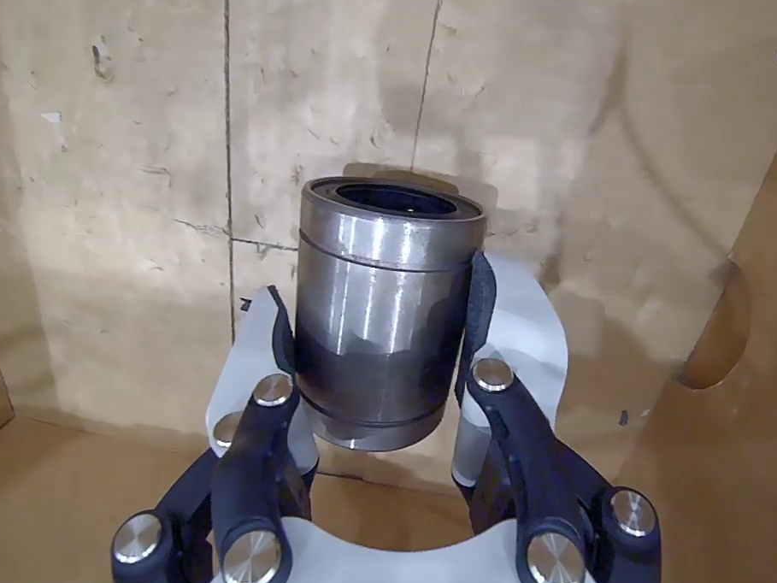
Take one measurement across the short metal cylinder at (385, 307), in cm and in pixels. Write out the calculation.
Actual span ≈ 7.6 cm
Edges: (375, 450), (395, 181)
Apparent span = √((395 - 375)² + (450 - 181)²) = 270 px
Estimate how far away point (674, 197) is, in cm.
13.2
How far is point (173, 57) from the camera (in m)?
0.126
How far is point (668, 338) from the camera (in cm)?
15.2
